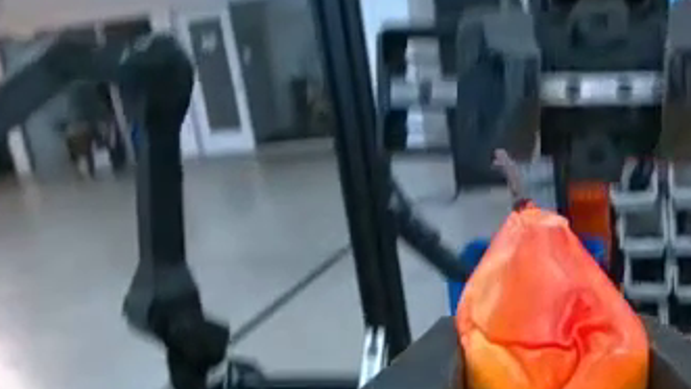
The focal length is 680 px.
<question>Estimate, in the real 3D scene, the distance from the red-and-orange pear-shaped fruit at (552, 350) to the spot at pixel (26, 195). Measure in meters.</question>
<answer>7.26</answer>
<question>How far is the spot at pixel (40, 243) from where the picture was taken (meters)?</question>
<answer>5.82</answer>
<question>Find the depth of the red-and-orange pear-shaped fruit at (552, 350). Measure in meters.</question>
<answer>0.09</answer>
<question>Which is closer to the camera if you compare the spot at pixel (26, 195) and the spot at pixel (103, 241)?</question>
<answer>spot at pixel (103, 241)</answer>
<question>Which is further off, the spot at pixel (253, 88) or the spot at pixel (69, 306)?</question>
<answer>spot at pixel (253, 88)</answer>
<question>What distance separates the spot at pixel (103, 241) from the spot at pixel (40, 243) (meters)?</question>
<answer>0.56</answer>
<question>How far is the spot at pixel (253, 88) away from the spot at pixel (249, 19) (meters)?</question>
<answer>0.54</answer>
